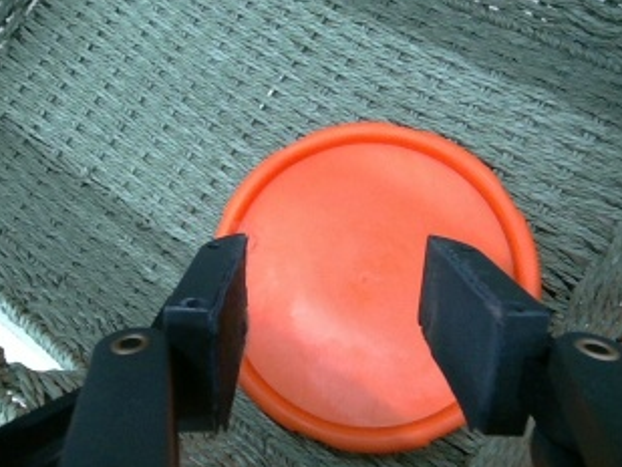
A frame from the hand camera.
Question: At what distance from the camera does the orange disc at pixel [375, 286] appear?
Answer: 205 mm

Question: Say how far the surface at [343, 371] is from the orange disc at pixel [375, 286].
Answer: 41 mm

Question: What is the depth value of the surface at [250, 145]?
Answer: 248 mm

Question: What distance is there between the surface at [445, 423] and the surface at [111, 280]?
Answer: 188 mm

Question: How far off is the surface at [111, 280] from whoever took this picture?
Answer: 244 mm

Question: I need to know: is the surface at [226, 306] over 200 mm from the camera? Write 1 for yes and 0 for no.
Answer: 0

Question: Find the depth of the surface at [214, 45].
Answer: 266 mm

